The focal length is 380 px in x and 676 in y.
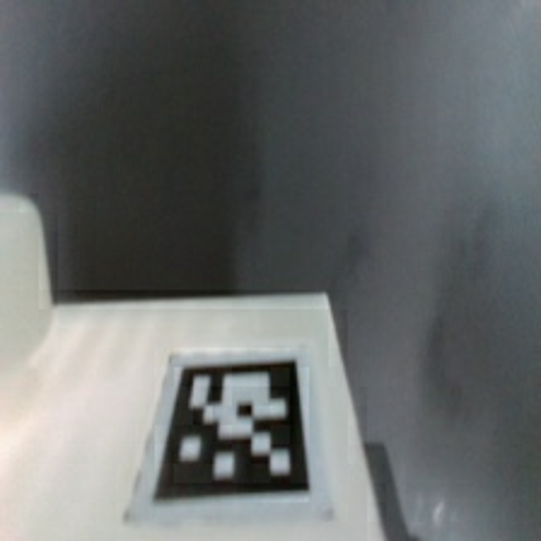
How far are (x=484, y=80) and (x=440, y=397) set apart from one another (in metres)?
0.055

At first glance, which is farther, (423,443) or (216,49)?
(423,443)

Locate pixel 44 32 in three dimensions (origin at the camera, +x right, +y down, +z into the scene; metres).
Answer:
(-0.059, -0.034, 0.098)

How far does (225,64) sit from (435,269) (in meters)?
0.069

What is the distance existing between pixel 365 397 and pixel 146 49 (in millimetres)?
86

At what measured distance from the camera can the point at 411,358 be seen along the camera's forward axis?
4.67 inches

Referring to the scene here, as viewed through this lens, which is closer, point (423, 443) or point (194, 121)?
point (194, 121)

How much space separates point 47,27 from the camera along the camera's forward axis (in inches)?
3.83

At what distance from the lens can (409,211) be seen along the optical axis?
4.30 inches

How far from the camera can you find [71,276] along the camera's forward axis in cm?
11.0

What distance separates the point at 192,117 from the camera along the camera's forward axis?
0.336 ft

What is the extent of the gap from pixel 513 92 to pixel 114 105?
4.21 inches

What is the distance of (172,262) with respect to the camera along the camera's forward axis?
4.34 inches

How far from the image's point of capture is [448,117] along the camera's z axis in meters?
0.104

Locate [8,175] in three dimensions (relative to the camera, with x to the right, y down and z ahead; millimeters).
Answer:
(-73, -14, 104)

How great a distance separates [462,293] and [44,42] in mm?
122

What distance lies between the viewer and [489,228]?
0.111 meters

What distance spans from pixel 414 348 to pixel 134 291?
0.085 meters

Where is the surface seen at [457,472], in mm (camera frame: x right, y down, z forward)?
(61, 39, 127)

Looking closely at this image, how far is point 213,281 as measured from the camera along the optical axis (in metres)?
0.112
